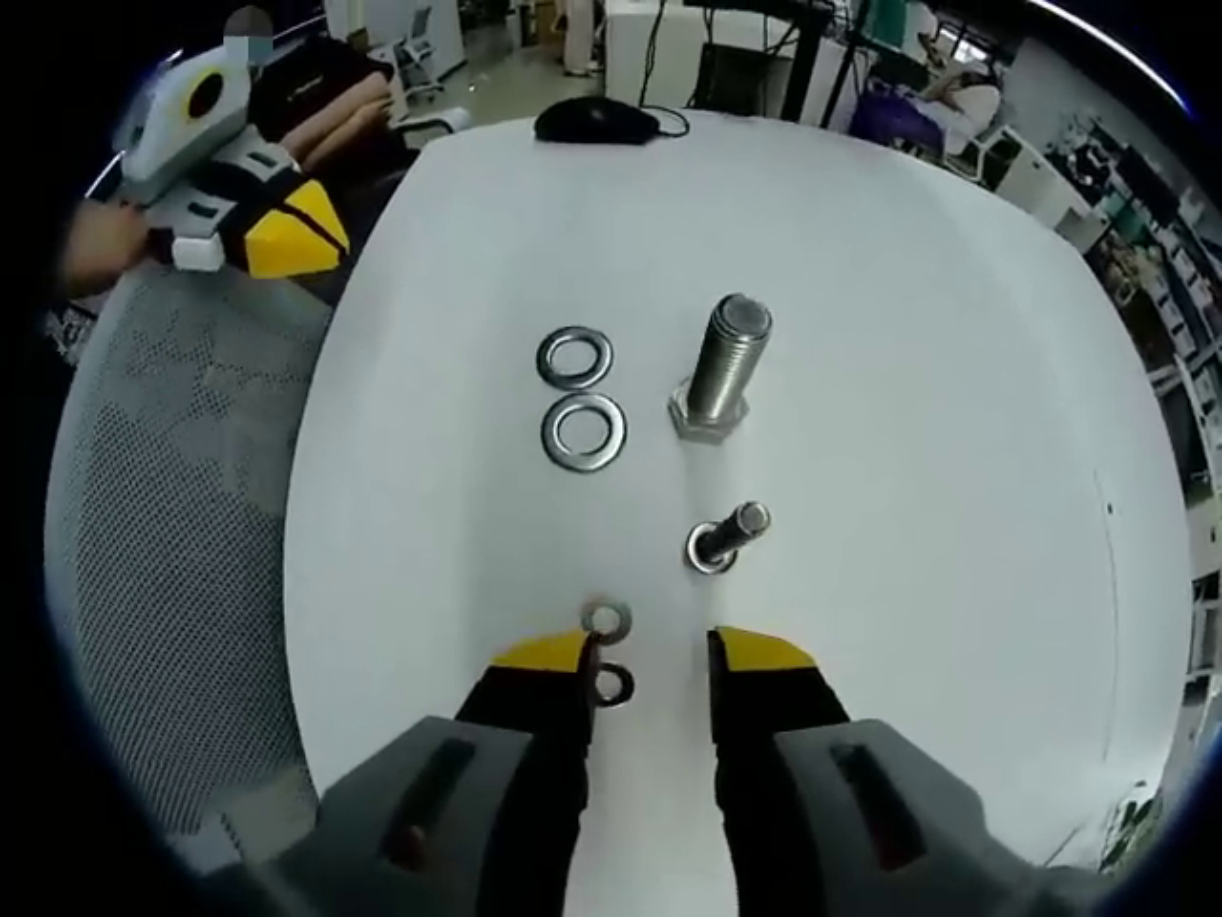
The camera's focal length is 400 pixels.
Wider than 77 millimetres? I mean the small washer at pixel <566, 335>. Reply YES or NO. NO
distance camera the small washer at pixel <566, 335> 7.4 inches
